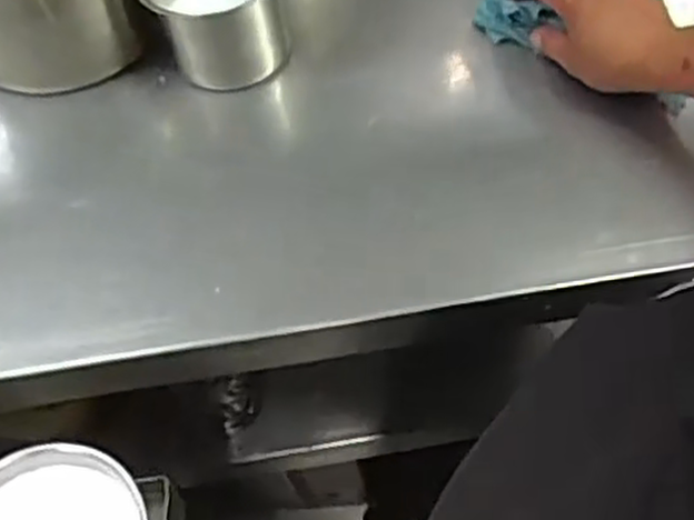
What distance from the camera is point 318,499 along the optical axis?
3.655 ft

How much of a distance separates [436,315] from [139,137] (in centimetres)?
30.4

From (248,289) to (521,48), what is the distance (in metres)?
0.311

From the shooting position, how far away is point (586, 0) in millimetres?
616

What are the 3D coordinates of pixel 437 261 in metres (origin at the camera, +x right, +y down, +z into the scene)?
(0.063, 0.001, 0.592)

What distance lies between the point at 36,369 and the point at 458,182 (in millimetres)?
322

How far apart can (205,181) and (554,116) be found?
0.287 m

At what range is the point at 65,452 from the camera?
0.526 m

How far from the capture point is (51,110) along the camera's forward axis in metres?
0.720

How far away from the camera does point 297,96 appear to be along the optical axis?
0.695 m

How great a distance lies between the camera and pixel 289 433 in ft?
2.843

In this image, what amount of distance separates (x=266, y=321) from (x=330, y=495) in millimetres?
599

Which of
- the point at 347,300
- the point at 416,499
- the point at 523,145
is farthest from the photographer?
the point at 416,499

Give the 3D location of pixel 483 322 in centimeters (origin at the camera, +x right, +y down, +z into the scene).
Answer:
(9.3, 4.2, 58.4)

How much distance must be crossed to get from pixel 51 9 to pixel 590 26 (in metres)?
0.407

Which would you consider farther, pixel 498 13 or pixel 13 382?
pixel 498 13

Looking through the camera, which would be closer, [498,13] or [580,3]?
[580,3]

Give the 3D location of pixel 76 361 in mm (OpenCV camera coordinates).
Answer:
(-175, 65, 574)

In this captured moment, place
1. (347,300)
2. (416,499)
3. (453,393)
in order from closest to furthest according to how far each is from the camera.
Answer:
1. (347,300)
2. (453,393)
3. (416,499)

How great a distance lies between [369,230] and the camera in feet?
2.047

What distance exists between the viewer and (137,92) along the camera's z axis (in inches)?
28.14

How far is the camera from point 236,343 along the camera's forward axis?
1.886 feet

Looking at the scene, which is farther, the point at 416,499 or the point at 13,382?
the point at 416,499
